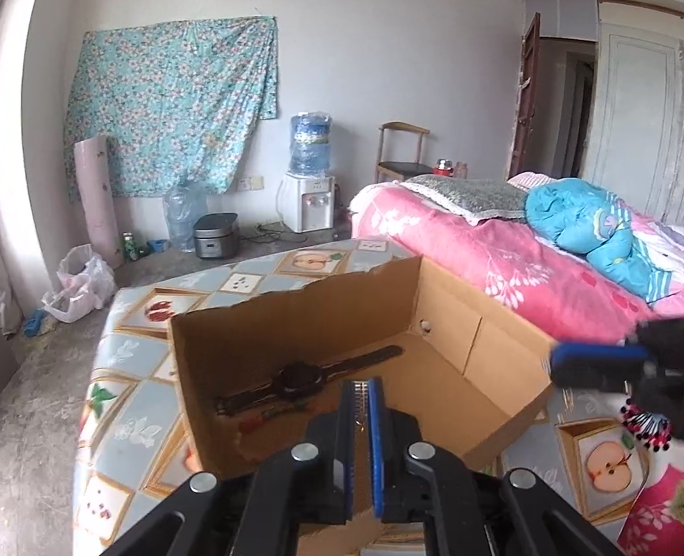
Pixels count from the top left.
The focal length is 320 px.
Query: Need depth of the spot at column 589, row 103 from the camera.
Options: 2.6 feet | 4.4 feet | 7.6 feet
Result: 7.6 feet
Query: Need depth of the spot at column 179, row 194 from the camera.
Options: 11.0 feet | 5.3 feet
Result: 5.3 feet
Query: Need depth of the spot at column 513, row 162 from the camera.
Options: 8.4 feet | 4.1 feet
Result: 8.4 feet
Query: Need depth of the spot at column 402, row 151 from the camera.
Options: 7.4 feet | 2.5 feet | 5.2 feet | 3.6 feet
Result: 7.4 feet
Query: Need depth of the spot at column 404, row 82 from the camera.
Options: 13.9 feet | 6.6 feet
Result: 6.6 feet
